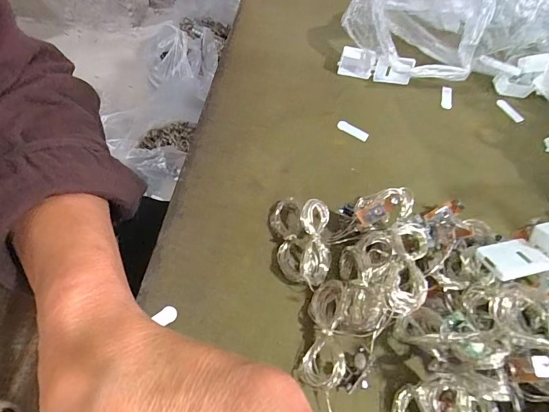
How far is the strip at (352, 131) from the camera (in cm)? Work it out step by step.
Opposite edges: (337, 122), (367, 138)
Real size ≈ 2.4 cm
Apparent size = √((367 − 337)² + (138 − 122)²) = 34 px
Focal length ≈ 360 px
Distance = focal length × real size / apparent size = 360 × 2.4 / 34 = 25.4 cm
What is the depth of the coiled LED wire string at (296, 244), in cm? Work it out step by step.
Opposite edges: (309, 199), (313, 291)
Real size ≈ 5.1 cm
Apparent size = √((313 − 309)² + (291 − 199)²) = 92 px
Distance = focal length × real size / apparent size = 360 × 5.1 / 92 = 20.0 cm
